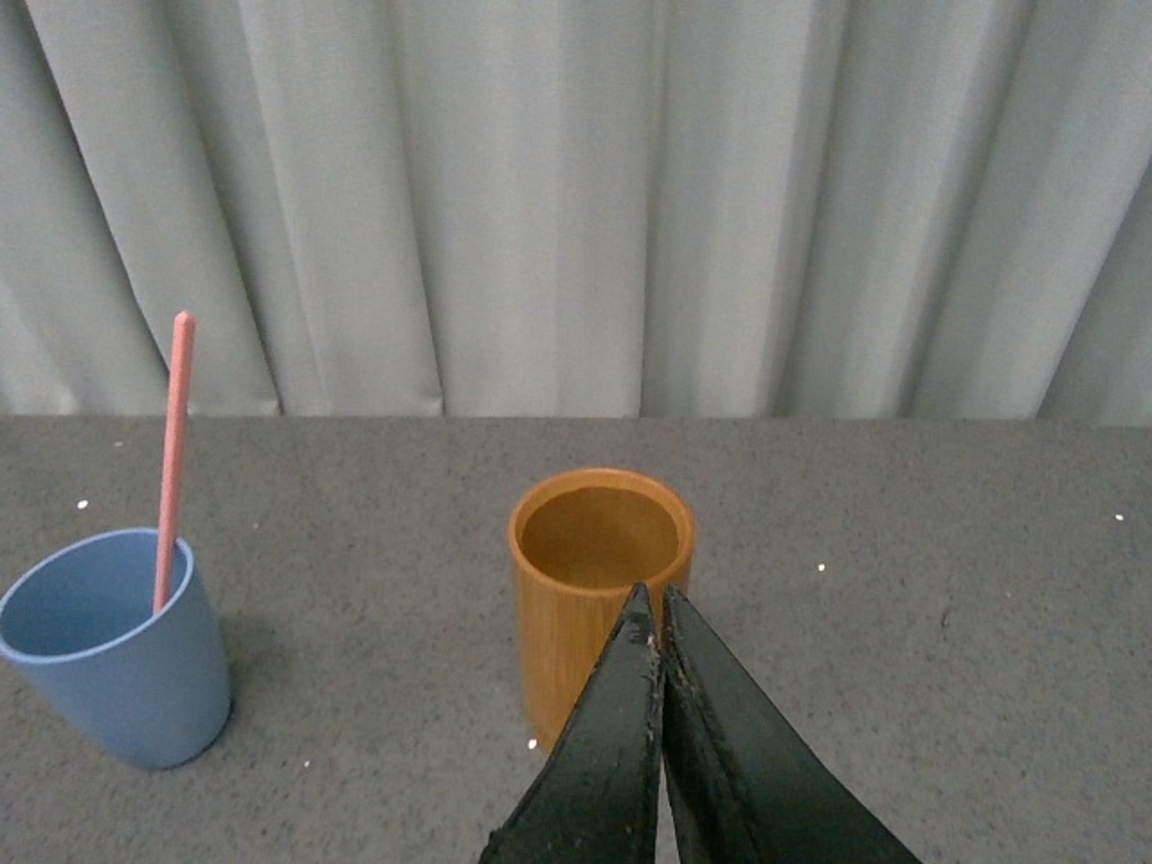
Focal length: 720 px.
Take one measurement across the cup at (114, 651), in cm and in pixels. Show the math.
Actual span ≈ 11.5 cm
Edges: (75, 544), (157, 767)
Apparent span = √((157 − 75)² + (767 − 544)²) = 238 px
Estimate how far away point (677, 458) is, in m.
0.569
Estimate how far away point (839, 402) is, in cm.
64.9
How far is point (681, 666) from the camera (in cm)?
8.1
